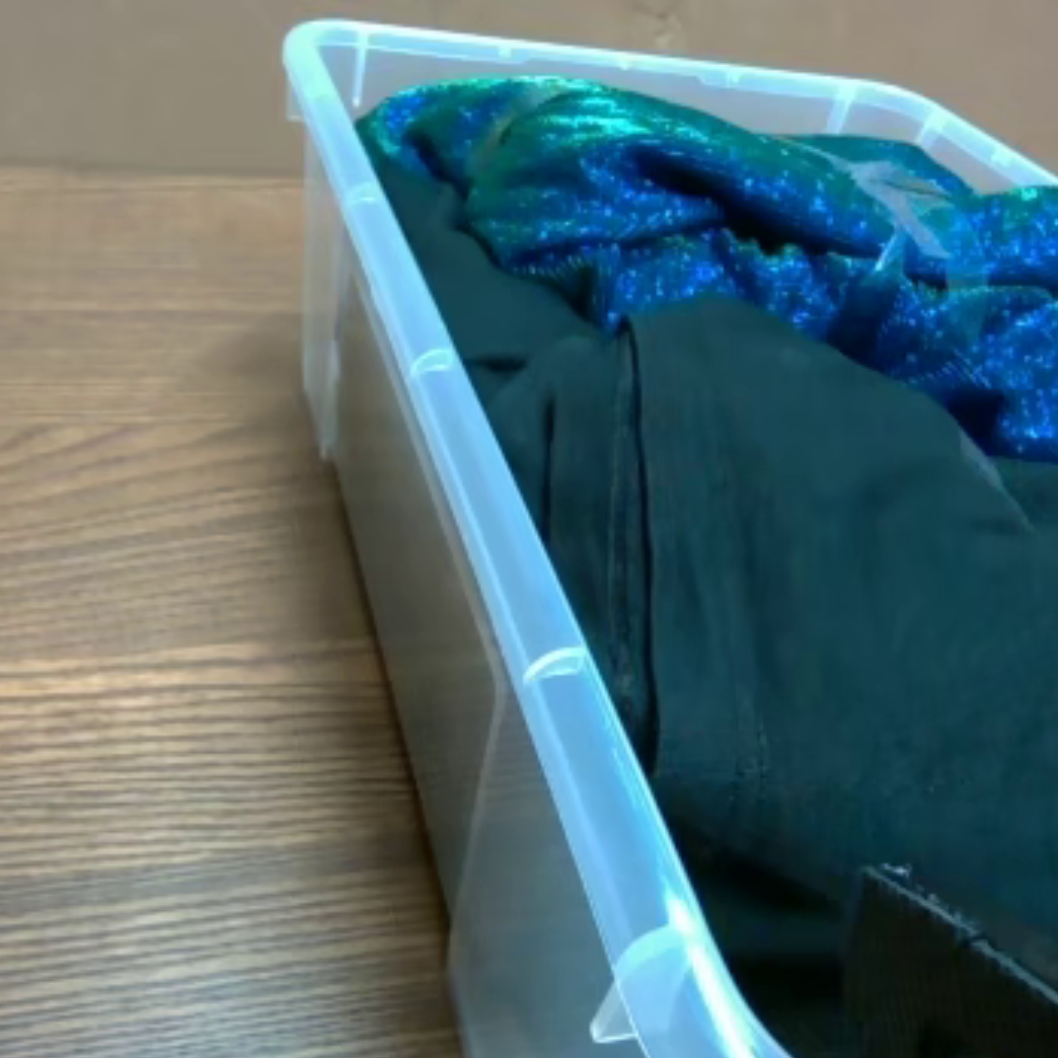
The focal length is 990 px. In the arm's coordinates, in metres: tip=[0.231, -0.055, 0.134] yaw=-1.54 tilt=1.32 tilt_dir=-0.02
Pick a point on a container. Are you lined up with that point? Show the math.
Container: at (615, 931)
Spot straight below the gripper: below the image
Gap right in the image: about 0.030 m
Gap up in the image: about 0.007 m
Image right, in the arm's axes = (cos(yaw), sin(yaw)) = (cos(-1.54), sin(-1.54)) = (0.031, -1.000)
Image up, in the arm's axes = (-sin(yaw), cos(yaw)) = (1.000, 0.031)
Move = gap right * image right + gap up * image up = 0.030 * (0.031, -1.000) + 0.007 * (1.000, 0.031) = (0.008, -0.030) m
Goal = tip + move = (0.231, -0.055) + (0.008, -0.030) = (0.239, -0.085) m
Length of the move = sqrt(0.008^2 + (-0.030)^2) = 0.031 m
Lined up (within 0.02 m)? 0.031 >= 0.02, so no
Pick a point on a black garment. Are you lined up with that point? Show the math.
Black garment: at (986, 670)
Spot straight below the gripper: below the image
Gap right in the image: about 0.099 m
Gap up in the image: about 0.055 m
Image right, in the arm's axes = (cos(yaw), sin(yaw)) = (cos(-1.54), sin(-1.54)) = (0.031, -1.000)
Image up, in the arm's axes = (-sin(yaw), cos(yaw)) = (1.000, 0.031)
Move = gap right * image right + gap up * image up = 0.099 * (0.031, -1.000) + 0.055 * (1.000, 0.031) = (0.058, -0.097) m
Goal = tip + move = (0.231, -0.055) + (0.058, -0.097) = (0.289, -0.152) m
Length of the move = sqrt(0.058^2 + (-0.097)^2) = 0.113 m
Lined up (within 0.02 m)? 0.113 >= 0.02, so no
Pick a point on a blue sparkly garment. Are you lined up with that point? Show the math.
Blue sparkly garment: at (643, 202)
Spot straight below the gripper: below the image
Gap right in the image: about 0.064 m
Gap up in the image: about 0.193 m
Image right, in the arm's axes = (cos(yaw), sin(yaw)) = (cos(-1.54), sin(-1.54)) = (0.031, -1.000)
Image up, in the arm's axes = (-sin(yaw), cos(yaw)) = (1.000, 0.031)
Move = gap right * image right + gap up * image up = 0.064 * (0.031, -1.000) + 0.193 * (1.000, 0.031) = (0.195, -0.058) m
Goal = tip + move = (0.231, -0.055) + (0.195, -0.058) = (0.426, -0.113) m
Length of the move = sqrt(0.195^2 + (-0.058)^2) = 0.203 m
Lined up (within 0.02 m)? 0.203 >= 0.02, so no
